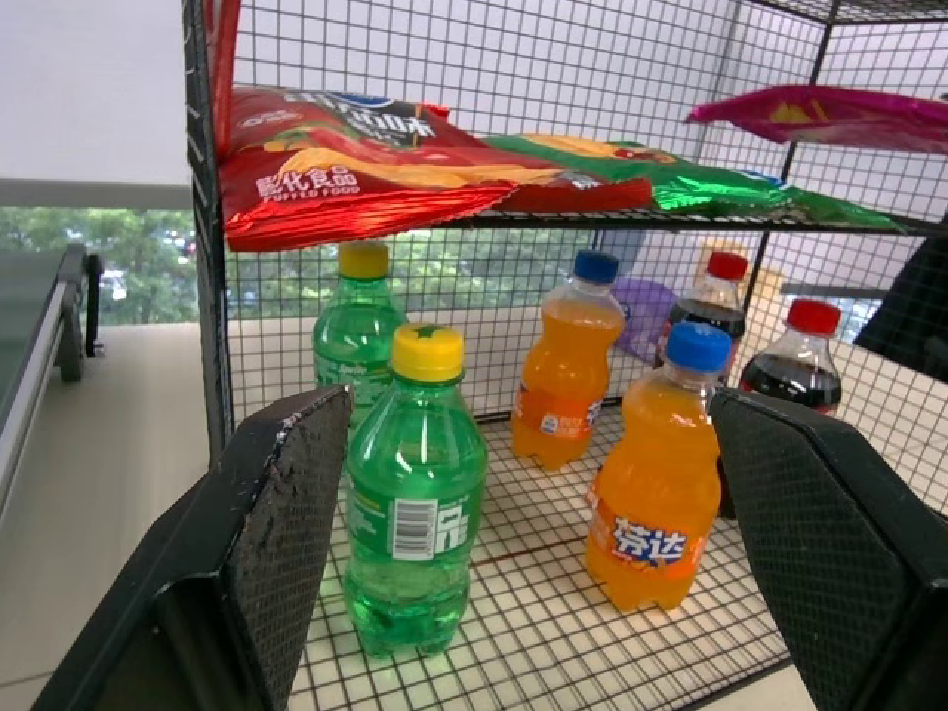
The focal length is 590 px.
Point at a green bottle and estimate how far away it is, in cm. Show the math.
Pixel: (416, 462)
Opposite edges: (348, 489), (481, 491)
Span in the image = √((481 − 348)² + (491 − 489)²) = 133 px
True span ≈ 5.5 cm
Distance = focal length × true span ÷ span in the image = 590 × 5.5 ÷ 133 = 24.4 cm
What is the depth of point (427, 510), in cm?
23.1
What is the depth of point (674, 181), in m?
0.22
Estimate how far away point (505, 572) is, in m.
0.33
